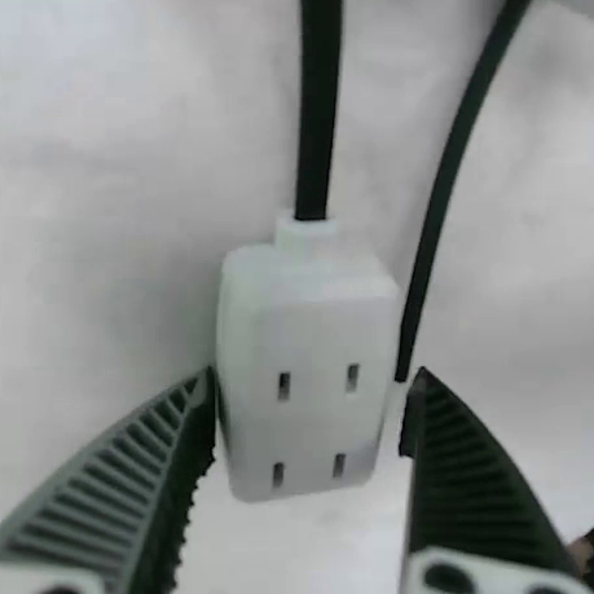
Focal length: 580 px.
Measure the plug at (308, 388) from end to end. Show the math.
True size ≈ 5.8 cm
Endpoints: (308, 221), (308, 492)
Apparent size = 492 − 221 = 271 px
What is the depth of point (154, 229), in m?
0.11
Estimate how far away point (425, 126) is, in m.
0.11
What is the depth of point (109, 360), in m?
0.13
